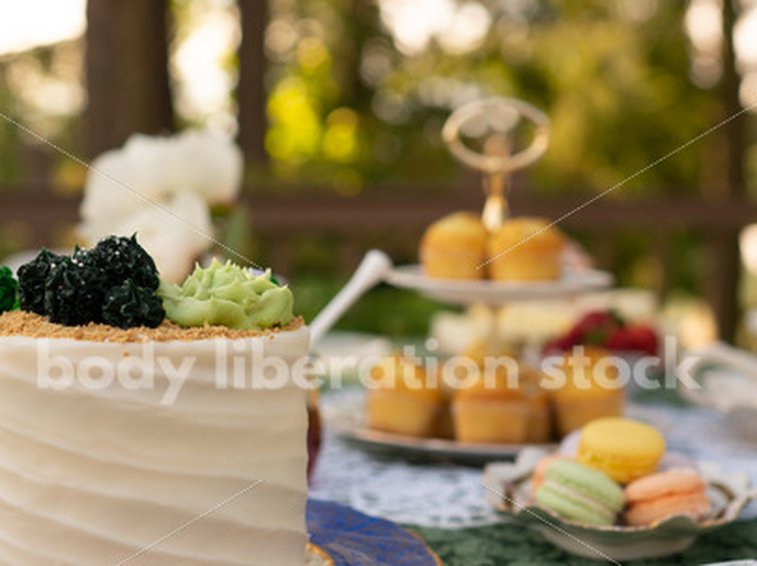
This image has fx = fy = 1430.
Q1. Find the depth of the white flower bouquet at (x=163, y=195).
A1. 101.9 centimeters

Q2. What distance is the surface at (x=204, y=152) from the camera at?
A2. 100.9 centimeters

Q3. Determine whether the plate of cupcake at (x=475, y=406) is positioned farther from the camera than the plate of macaron at (x=617, y=492).
A3. yep

Q4. Roughly how far is the plate of macaron at (x=617, y=492) from the lace doily at (x=468, y=492) in the actual scene?
A4. 15.6 centimeters

Q5. Now find how far the plate of cupcake at (x=475, y=406) is from the white flower bouquet at (x=163, y=195).
A5. 27.3 centimeters

Q6. What distance separates the lace doily at (x=468, y=492) from the camera?
A6. 96.7 centimeters

